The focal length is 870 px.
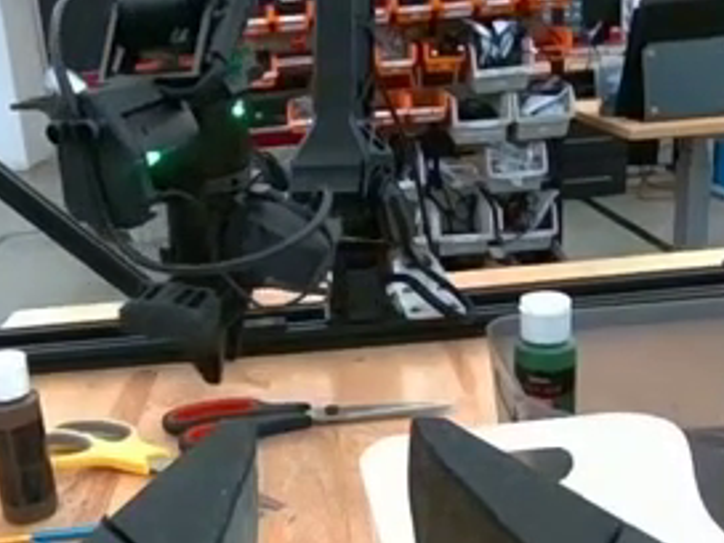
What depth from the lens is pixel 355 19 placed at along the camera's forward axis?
0.665m

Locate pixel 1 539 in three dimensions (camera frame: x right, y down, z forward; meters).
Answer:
(-0.204, 0.152, 0.458)

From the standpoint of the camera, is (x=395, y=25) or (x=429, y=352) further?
(x=395, y=25)

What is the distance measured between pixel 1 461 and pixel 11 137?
468.8 cm

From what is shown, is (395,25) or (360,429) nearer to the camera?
(360,429)

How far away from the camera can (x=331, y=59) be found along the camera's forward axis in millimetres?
671

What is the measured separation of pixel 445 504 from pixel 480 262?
89.75 inches

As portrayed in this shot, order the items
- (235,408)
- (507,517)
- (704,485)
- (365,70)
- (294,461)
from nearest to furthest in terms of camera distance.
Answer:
(507,517) < (704,485) < (294,461) < (235,408) < (365,70)

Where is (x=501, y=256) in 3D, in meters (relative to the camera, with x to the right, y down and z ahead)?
(0.361, -0.038, 2.364)

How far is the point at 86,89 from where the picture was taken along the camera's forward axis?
455mm

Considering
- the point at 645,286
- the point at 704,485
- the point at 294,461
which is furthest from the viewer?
the point at 645,286

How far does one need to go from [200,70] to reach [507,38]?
6.046ft

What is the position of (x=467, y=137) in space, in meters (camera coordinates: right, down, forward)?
(0.259, -0.344, 2.273)

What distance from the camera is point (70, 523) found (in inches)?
18.68

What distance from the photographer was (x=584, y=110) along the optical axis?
2403 mm

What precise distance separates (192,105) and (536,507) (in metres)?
0.442

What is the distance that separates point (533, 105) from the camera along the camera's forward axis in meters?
2.273

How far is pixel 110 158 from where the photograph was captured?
1.469 feet

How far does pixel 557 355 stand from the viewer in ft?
1.607

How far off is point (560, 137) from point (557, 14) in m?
0.308

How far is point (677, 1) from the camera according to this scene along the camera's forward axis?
2.241 metres

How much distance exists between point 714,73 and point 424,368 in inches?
75.20

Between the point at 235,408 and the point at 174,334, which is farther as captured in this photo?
the point at 235,408
